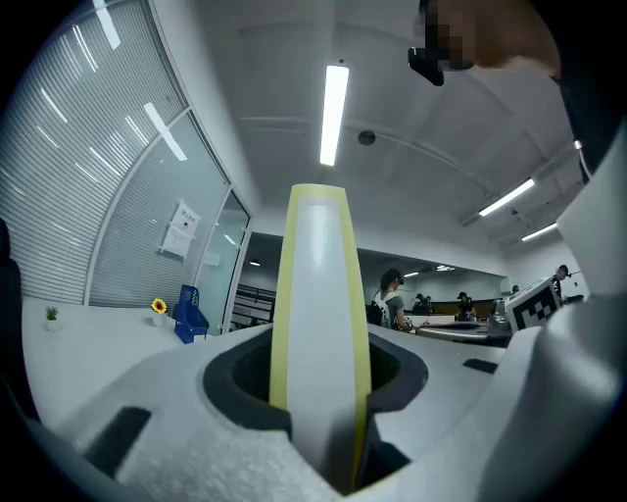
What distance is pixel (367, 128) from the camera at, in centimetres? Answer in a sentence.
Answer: From the viewpoint of this photo, pixel (367, 128) is 200.9 cm away.
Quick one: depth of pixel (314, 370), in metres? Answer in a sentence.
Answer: Pixel (314, 370) lies at roughly 0.061 m from the camera.
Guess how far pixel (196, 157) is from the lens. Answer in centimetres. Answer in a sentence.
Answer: Pixel (196, 157) lies at roughly 108.3 cm from the camera.
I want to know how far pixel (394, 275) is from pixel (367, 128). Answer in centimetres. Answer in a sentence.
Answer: Taking depth into account, pixel (394, 275) and pixel (367, 128) are 238.7 cm apart.
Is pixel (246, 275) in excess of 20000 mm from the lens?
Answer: Nope
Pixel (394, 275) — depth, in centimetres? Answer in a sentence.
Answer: From the lens, pixel (394, 275) is about 150.8 cm away.
